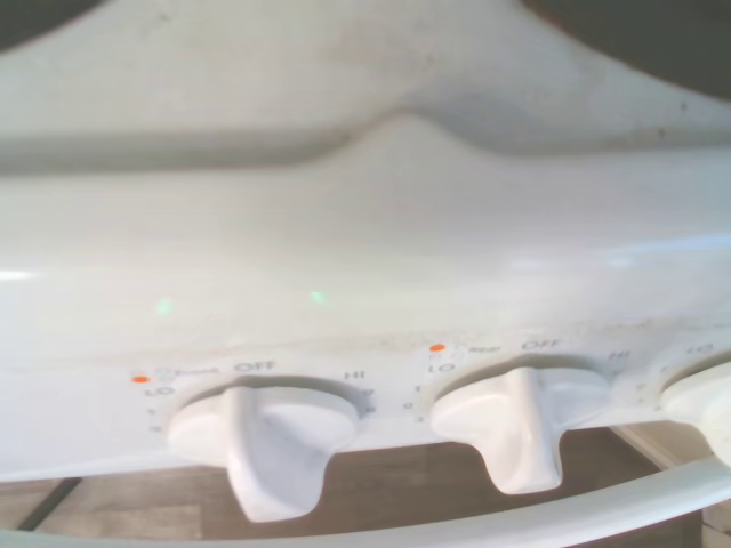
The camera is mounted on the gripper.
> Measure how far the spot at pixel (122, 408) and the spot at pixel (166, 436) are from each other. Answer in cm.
Approximately 2.5 cm.
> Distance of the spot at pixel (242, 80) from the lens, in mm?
It's 145 mm away.
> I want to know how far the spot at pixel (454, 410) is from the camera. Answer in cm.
Looks like 18.2 cm.
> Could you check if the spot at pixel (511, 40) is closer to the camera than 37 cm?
yes
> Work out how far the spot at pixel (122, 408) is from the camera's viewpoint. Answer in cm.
It's 17.4 cm away.
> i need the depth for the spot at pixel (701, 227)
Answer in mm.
145 mm.
